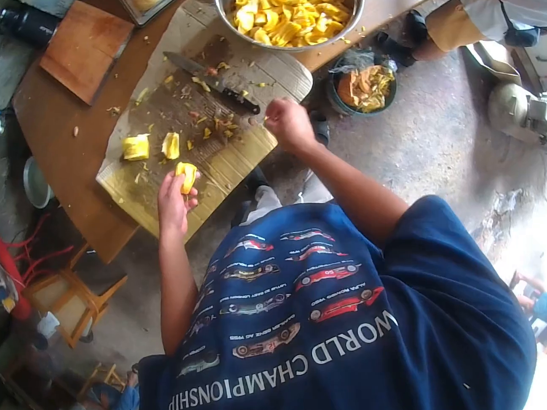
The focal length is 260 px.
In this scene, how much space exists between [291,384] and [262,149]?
0.55 m

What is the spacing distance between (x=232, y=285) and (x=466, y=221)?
6.942 ft

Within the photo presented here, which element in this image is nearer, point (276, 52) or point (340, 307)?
point (340, 307)

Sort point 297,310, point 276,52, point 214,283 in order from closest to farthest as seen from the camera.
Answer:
point 297,310, point 214,283, point 276,52

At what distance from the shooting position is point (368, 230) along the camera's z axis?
438 millimetres

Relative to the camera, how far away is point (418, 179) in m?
1.51

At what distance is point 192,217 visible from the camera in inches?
26.84

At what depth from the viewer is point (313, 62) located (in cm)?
59.5

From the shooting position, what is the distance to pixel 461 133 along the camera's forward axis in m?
1.44

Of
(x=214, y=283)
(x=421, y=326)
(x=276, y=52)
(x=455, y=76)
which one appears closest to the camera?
(x=421, y=326)

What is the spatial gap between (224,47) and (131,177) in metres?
0.43

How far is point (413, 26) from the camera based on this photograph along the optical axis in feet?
4.27

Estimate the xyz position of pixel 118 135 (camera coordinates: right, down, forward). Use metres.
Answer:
(-0.452, -0.191, 0.630)

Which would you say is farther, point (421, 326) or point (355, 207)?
point (355, 207)

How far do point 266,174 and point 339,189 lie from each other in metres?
1.04

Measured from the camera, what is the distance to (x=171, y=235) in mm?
473

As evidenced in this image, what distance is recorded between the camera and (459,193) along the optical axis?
1.57m

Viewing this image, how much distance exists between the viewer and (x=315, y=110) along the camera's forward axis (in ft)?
4.55

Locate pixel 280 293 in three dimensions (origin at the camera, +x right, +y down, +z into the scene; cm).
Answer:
(0.7, 10.1, 28.5)

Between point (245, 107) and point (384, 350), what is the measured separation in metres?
0.60

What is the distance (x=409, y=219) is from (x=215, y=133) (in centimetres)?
49.3

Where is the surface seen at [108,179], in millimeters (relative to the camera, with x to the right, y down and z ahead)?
(-479, -67, 637)

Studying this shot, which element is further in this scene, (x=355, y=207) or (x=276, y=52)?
(x=276, y=52)
